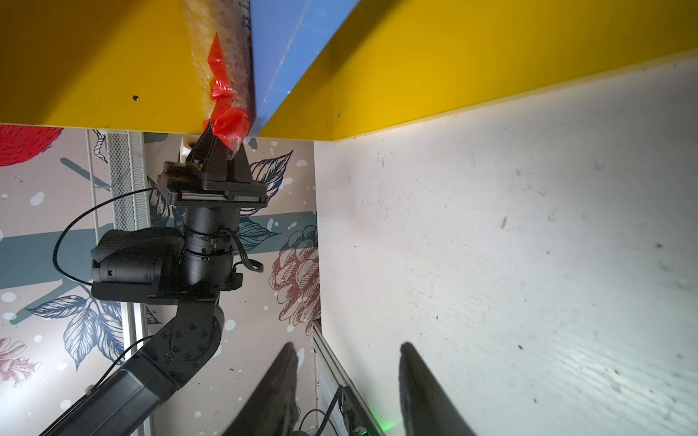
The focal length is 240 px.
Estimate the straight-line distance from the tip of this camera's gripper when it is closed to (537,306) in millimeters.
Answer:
130

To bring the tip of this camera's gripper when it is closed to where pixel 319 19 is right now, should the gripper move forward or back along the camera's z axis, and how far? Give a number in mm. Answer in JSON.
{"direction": "back", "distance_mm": 21}

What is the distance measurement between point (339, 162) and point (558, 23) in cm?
32.5

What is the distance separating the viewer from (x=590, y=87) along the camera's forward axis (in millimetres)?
121

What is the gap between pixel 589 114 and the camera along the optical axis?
0.122m

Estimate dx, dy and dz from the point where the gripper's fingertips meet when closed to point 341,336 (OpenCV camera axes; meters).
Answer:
(-0.011, 0.169, 0.374)

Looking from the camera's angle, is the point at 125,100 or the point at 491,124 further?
the point at 125,100

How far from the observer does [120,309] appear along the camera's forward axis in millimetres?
484

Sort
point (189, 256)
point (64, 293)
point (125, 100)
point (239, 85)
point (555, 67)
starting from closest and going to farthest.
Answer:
point (555, 67) → point (239, 85) → point (189, 256) → point (125, 100) → point (64, 293)

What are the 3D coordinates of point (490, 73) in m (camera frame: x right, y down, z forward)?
(0.092, -0.084, 0.156)

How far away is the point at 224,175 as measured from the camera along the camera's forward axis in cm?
25.2

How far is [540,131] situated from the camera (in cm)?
14.3

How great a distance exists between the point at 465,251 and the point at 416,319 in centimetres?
10.1

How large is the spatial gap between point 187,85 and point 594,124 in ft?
1.324

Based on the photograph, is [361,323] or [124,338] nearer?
[361,323]

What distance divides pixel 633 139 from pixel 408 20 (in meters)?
0.191

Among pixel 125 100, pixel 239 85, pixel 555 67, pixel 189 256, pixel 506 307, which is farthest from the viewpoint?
pixel 125 100

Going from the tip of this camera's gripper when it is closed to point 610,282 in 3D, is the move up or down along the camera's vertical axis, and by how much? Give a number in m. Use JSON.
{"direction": "up", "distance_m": 0.019}

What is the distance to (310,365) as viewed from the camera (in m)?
0.648

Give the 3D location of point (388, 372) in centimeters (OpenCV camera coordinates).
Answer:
(5.3, 19.3, 31.7)

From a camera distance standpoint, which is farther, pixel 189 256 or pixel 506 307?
pixel 189 256

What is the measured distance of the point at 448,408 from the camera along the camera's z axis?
0.206 ft

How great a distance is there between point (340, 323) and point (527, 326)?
0.357 m

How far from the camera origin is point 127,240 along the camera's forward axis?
0.851 ft

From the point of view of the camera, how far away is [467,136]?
18.8 centimetres

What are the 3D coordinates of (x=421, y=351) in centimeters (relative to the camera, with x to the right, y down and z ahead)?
(7.7, 13.3, 25.2)

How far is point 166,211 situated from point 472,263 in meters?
0.567
